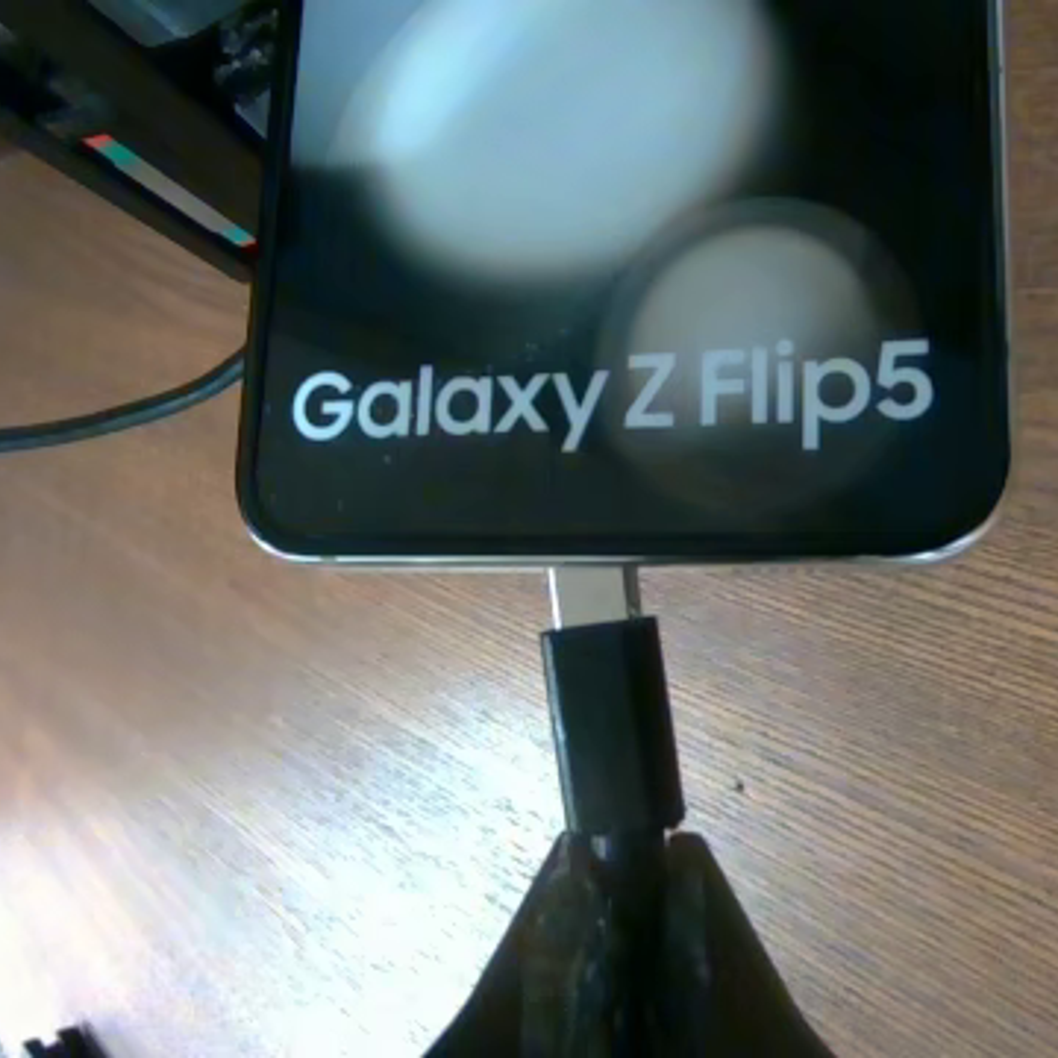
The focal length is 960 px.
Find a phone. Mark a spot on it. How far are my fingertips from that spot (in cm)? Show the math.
Where the fingertips would meet: pixel (647, 876), depth ≈ 9.5 cm
Phone: pixel (630, 339), depth ≈ 8.5 cm
Forward = object depth − fingertip depth = 8.5 − 9.5 = -1.0 cm
Right of the fingertips ≈ -0.2 cm
Down from the fingertips ≈ -5.1 cm
Straight-line distance = √(forward² + right² + down²) = √((-1.0)² + (-0.2)² + (-5.1)²) = 5.2 cm
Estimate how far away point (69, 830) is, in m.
0.43
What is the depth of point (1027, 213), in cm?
17.3
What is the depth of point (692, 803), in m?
0.21
